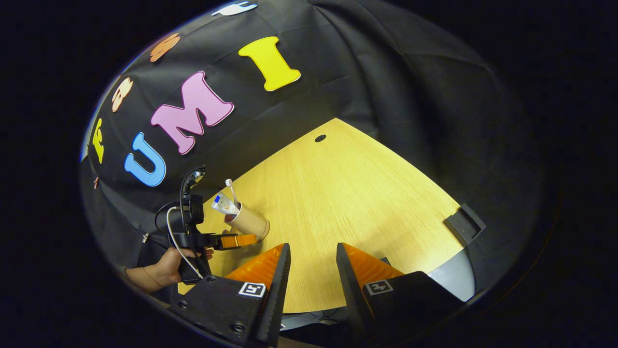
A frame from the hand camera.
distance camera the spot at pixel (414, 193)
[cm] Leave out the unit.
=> 25.0
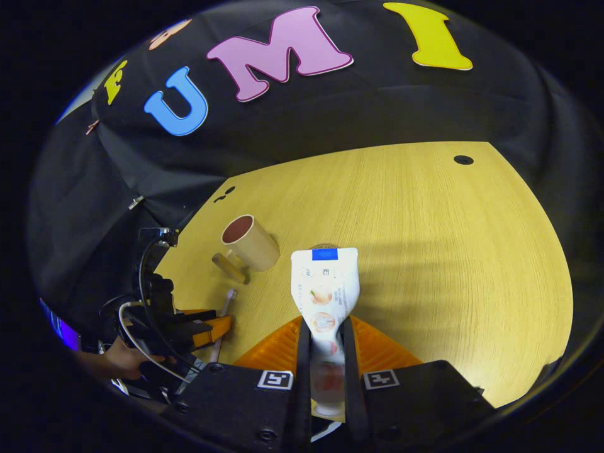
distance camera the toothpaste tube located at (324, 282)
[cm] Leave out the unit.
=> 12.3
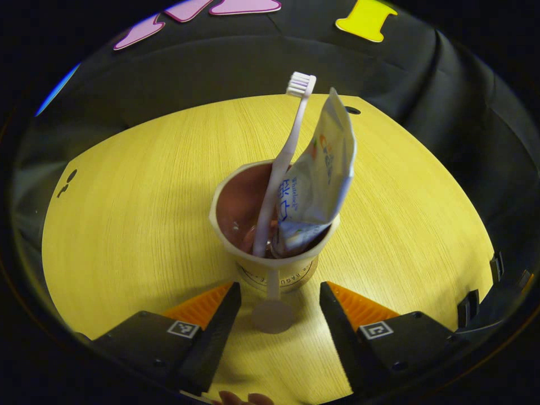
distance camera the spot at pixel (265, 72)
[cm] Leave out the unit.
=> 33.5
